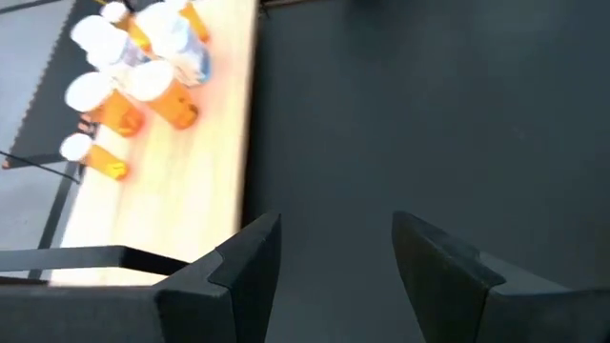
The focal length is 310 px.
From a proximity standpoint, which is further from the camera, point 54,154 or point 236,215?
point 54,154

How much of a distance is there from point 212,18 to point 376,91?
0.25 metres

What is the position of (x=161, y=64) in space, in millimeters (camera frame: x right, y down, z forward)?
(-146, -111, 308)

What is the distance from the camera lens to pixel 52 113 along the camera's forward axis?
1764 mm

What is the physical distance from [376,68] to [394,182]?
157mm

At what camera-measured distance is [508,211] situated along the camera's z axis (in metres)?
0.29

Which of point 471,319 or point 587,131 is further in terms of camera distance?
point 587,131

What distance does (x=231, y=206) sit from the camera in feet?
0.98

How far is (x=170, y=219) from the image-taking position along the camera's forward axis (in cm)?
30.8

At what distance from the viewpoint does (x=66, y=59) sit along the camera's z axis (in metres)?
1.95

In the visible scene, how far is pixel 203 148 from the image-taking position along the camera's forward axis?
33.5 cm

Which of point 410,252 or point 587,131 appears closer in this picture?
point 410,252

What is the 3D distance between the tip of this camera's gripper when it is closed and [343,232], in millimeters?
211

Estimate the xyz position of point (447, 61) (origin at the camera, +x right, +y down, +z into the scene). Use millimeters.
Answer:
(169, -137, 371)

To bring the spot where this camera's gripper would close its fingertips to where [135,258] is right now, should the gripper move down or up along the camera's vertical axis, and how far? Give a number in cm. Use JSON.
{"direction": "down", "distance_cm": 2.5}

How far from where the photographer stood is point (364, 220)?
1.034 ft

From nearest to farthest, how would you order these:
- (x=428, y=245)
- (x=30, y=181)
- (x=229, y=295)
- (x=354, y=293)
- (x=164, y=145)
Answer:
1. (x=229, y=295)
2. (x=428, y=245)
3. (x=354, y=293)
4. (x=164, y=145)
5. (x=30, y=181)

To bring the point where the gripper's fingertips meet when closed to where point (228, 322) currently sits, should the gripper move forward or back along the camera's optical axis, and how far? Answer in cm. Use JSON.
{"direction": "back", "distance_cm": 5.2}

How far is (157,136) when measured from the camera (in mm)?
356

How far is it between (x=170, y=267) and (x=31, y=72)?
2.58 meters

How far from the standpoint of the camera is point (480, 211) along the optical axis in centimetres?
29.5

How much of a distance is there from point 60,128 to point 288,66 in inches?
73.44

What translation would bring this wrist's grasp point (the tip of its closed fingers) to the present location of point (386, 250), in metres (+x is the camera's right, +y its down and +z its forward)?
(0.066, 0.054, 0.189)

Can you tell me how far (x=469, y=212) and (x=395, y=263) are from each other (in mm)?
88

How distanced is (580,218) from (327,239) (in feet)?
0.76

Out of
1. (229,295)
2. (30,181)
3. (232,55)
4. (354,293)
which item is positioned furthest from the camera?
(30,181)

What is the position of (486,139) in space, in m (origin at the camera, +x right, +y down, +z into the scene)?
(0.188, -0.037, 0.323)
